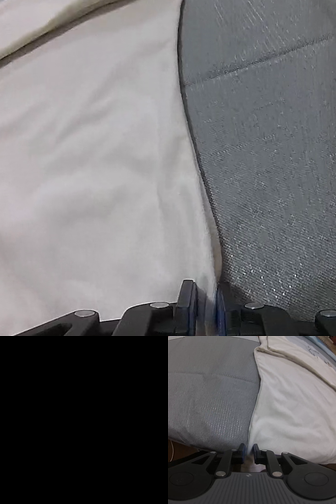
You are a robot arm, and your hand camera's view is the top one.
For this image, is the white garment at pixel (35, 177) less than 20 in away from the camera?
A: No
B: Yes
B

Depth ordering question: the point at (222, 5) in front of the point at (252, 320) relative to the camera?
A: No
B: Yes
A

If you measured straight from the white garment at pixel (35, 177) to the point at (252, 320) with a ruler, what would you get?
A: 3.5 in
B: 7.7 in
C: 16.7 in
B

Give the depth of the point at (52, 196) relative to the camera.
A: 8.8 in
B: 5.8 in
A

